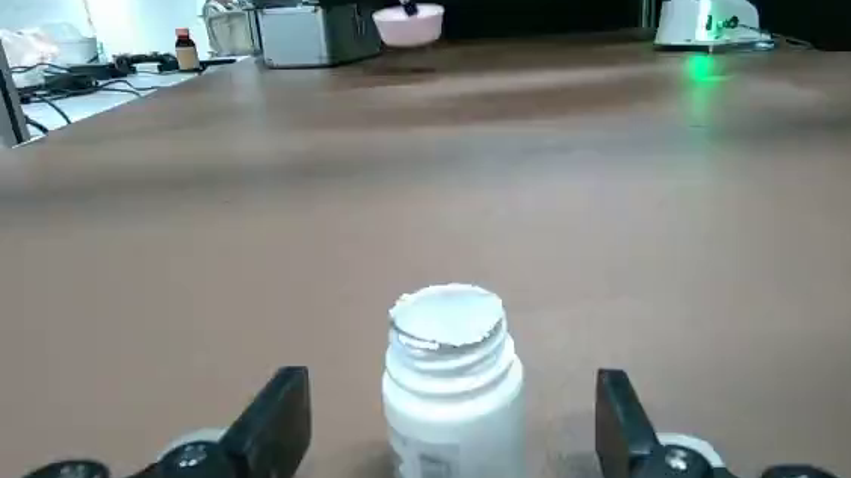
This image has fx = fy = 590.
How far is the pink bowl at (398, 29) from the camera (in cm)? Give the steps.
Actual size ≈ 10.1 cm
Edges: (377, 29), (442, 23)
Size in the image = sqrt((442 - 377)^2 + (29 - 23)^2) = 65 px
Depth = focal length * actual size / size in the image = 590 * 10.1 / 65 = 91.7 cm
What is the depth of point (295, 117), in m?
0.685
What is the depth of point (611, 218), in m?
0.332
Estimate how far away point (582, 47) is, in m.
1.265
